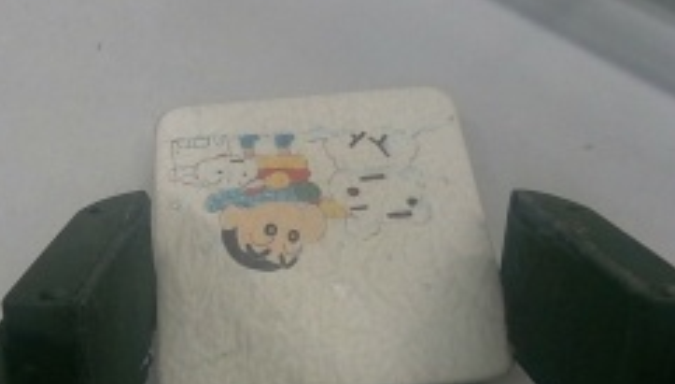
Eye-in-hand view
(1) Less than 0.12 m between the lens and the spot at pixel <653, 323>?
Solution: yes
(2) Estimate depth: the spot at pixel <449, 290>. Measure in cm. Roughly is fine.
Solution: 9
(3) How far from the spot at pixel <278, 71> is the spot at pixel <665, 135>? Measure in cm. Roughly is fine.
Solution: 8
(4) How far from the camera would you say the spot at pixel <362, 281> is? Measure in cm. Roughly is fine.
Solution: 9
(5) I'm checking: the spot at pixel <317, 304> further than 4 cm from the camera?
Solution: yes
